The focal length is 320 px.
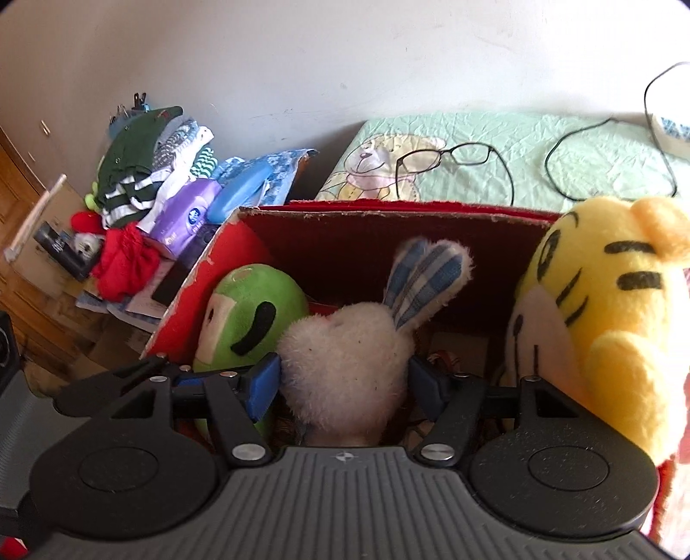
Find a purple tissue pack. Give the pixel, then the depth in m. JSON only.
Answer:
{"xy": [190, 215], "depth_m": 0.485}

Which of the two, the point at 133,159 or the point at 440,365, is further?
the point at 133,159

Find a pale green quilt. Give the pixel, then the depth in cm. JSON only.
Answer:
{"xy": [540, 143], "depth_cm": 37.0}

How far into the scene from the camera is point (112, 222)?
565 millimetres

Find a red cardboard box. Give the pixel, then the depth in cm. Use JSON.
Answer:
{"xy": [387, 212], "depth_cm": 18.2}

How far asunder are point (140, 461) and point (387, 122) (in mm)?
585

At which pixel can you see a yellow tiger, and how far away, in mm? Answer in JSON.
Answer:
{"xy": [603, 302], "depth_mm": 68}

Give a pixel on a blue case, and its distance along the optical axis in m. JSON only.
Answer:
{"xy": [242, 189], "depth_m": 0.508}

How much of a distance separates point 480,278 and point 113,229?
0.612 meters

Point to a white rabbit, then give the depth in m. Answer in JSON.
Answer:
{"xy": [345, 353], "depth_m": 0.125}

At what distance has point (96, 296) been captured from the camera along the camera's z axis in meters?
0.527

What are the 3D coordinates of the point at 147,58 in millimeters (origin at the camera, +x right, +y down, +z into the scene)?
(-483, -539, 529)

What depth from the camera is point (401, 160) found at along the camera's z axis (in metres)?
0.399

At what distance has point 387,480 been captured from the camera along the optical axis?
50 mm

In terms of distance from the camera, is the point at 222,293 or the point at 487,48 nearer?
the point at 222,293

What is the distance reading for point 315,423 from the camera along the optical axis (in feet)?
0.395

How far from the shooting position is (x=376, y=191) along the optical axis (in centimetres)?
40.2

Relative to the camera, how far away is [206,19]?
43.4cm

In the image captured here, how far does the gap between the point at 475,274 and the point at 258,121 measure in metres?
0.637

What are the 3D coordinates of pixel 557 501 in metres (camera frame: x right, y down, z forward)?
(0.037, 0.039, 0.037)

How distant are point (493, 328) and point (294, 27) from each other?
56.3 centimetres

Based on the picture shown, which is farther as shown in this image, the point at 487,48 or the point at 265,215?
the point at 487,48

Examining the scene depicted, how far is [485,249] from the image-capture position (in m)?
0.168
